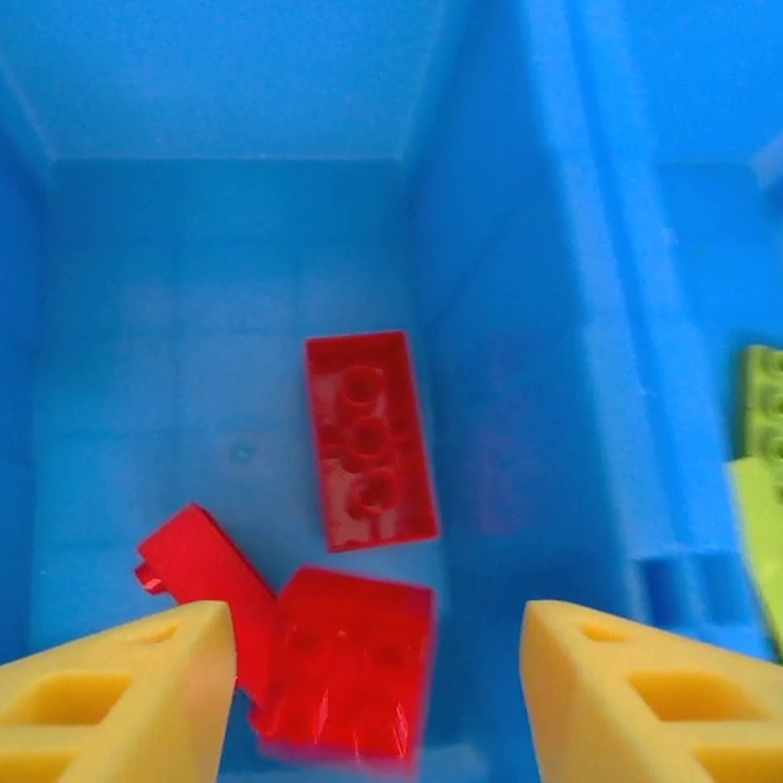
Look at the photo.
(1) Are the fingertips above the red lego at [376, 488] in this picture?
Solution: No.
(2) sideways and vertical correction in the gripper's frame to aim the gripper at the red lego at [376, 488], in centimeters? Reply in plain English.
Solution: The gripper should go 0.1 centimeters right and 3.8 centimeters down.
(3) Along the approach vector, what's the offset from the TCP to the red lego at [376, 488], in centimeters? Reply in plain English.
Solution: The red lego at [376, 488]: 9.3 centimeters.
